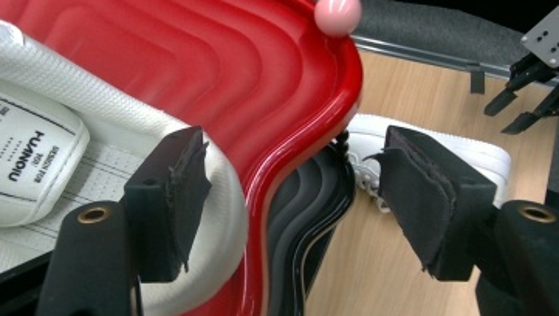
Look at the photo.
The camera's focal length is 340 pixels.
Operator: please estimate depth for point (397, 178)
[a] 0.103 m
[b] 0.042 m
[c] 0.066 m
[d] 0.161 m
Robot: a
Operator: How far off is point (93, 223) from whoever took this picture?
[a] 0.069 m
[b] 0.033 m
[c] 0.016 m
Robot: a
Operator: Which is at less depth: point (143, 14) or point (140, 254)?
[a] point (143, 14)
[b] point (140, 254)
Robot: b
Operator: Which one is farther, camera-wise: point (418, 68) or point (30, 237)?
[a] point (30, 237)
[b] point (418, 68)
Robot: b
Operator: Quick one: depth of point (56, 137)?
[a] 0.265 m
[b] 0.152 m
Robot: b
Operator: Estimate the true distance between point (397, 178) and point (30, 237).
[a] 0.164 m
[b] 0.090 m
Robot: a
